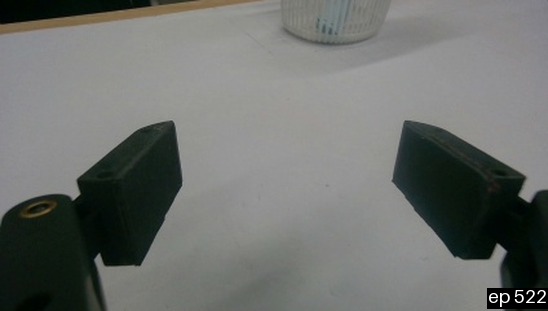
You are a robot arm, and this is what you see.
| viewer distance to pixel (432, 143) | 8.5 cm |
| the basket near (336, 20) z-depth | 29.1 cm |
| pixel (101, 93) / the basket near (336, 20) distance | 23.4 cm |
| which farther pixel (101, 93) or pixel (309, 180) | Pixel (101, 93) |
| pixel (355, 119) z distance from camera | 22.0 cm |
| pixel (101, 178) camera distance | 6.7 cm |
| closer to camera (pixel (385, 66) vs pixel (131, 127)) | Pixel (131, 127) |
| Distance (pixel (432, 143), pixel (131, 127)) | 19.0 cm |
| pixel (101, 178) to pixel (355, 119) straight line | 18.9 cm |
